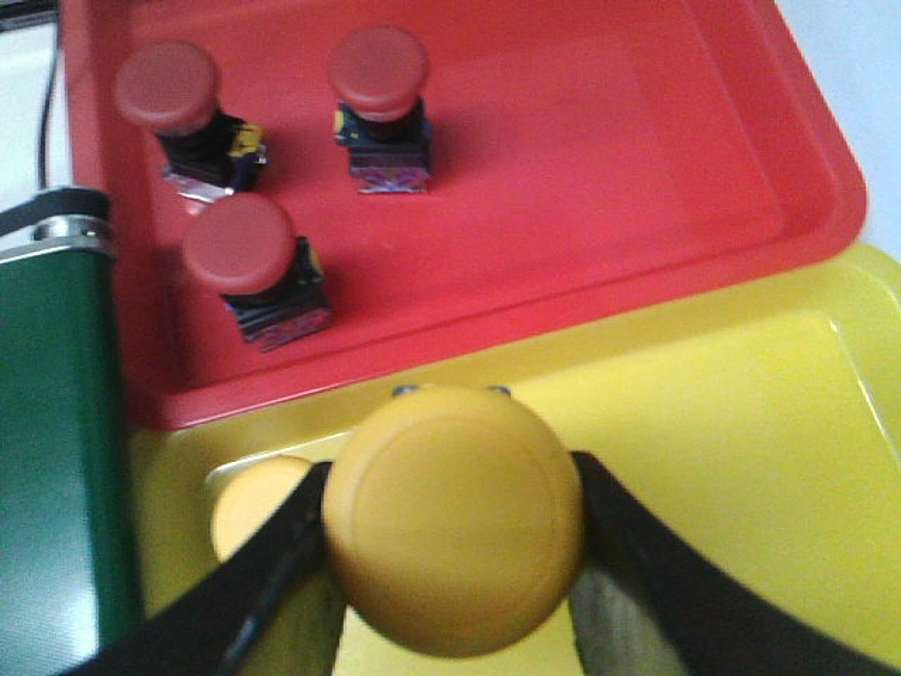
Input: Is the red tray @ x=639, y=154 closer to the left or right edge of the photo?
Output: Right.
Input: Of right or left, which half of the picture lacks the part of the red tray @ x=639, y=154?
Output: Left.
